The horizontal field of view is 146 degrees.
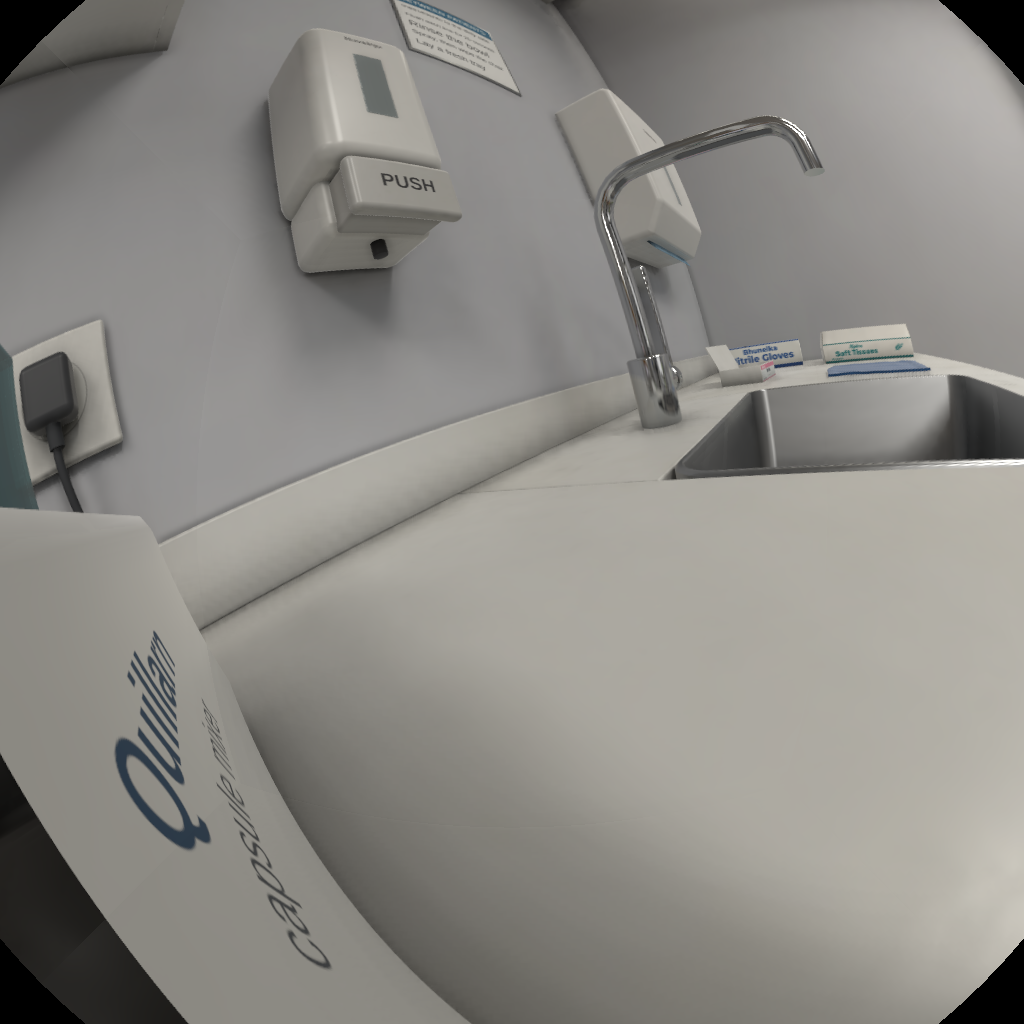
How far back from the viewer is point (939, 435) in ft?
1.01

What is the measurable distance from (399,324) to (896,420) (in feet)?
2.00

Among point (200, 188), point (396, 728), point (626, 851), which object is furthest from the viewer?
point (200, 188)

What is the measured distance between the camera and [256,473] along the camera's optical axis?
0.23 metres

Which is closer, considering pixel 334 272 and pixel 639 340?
pixel 334 272

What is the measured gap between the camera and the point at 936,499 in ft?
0.31

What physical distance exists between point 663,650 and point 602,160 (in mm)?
795

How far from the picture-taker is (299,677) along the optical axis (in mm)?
122

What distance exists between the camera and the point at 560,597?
13.2 centimetres

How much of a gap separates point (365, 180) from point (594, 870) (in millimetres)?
307

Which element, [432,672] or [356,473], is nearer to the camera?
[432,672]

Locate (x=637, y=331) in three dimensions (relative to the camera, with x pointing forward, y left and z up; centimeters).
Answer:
(37.1, -12.9, 18.6)

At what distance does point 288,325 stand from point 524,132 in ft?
1.80

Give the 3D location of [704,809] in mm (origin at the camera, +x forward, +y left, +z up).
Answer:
(48, -32, -49)

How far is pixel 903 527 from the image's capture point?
0.300 feet

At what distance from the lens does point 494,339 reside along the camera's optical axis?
0.39 m

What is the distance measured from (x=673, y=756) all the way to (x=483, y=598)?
97 millimetres

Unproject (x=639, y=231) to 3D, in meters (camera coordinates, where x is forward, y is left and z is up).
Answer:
(0.545, -0.217, 0.478)

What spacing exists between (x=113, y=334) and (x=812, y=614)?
36.4cm

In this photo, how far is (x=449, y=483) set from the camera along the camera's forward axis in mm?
341

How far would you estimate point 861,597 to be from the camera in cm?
7.6

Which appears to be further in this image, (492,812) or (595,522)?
(595,522)

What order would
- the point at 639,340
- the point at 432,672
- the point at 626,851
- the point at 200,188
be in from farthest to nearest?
the point at 639,340
the point at 200,188
the point at 432,672
the point at 626,851
